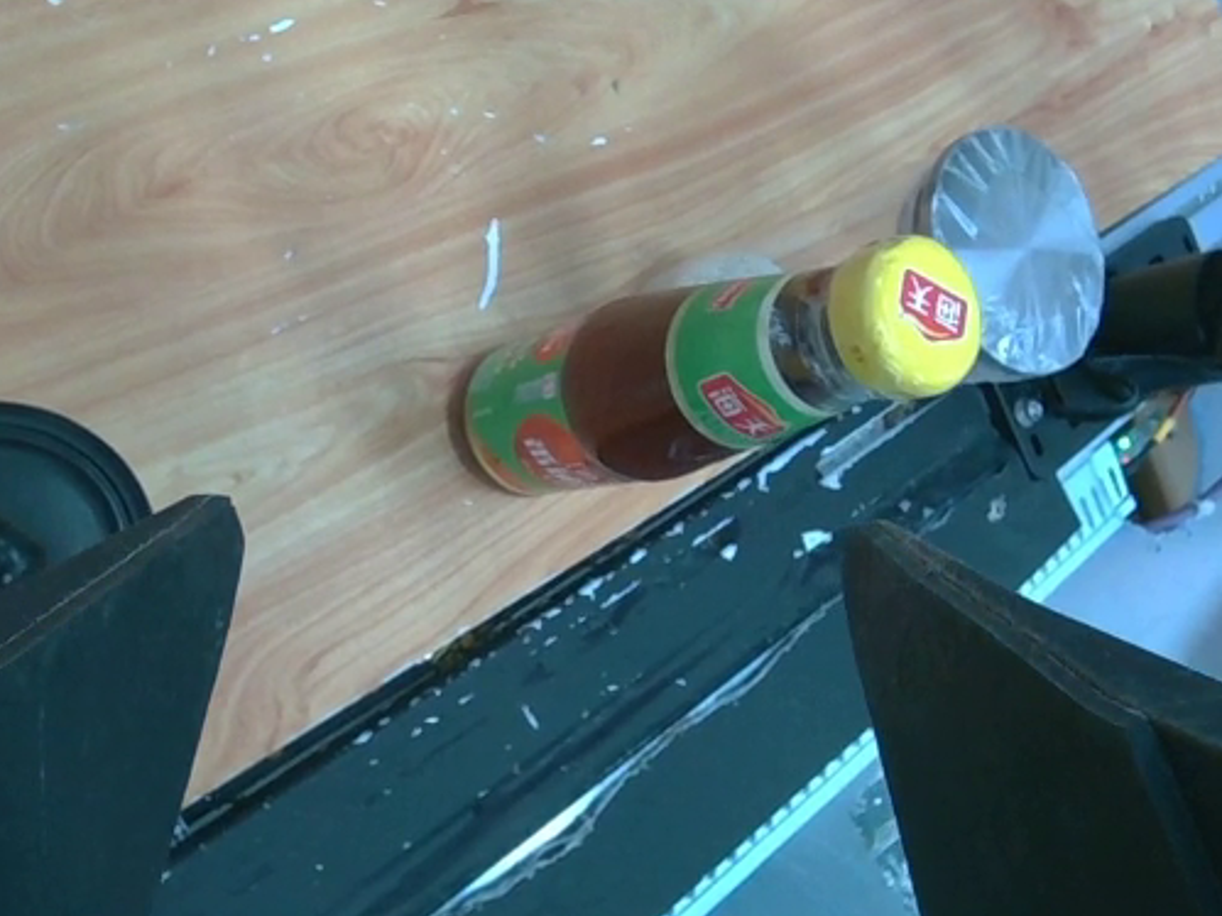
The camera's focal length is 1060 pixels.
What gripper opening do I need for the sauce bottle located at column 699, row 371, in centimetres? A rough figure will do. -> The breadth of the sauce bottle located at column 699, row 371 is about 4 cm.
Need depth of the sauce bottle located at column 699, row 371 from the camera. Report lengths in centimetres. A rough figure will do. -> From the lens, the sauce bottle located at column 699, row 371 is about 25 cm away.
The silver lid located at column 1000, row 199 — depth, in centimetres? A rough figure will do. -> Looking through the camera, the silver lid located at column 1000, row 199 is about 28 cm away.
